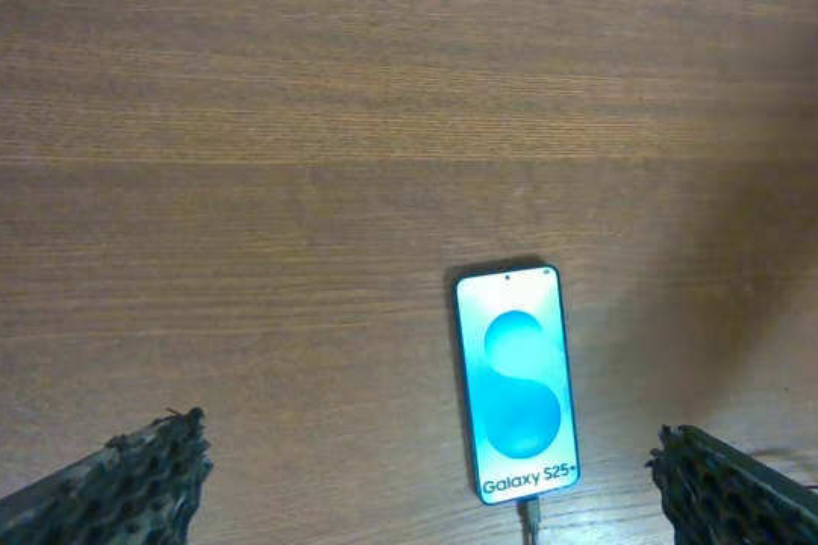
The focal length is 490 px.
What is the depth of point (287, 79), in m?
0.306
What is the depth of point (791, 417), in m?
0.403
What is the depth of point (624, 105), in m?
0.364
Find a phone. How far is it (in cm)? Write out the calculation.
Position in the image: (508, 305)
Edges: (504, 271), (531, 495)
Span in the image = √((531 − 504)² + (495 − 271)²) = 226 px
True span ≈ 15.4 cm
Depth = focal length × true span ÷ span in the image = 490 × 15.4 ÷ 226 = 33.4 cm
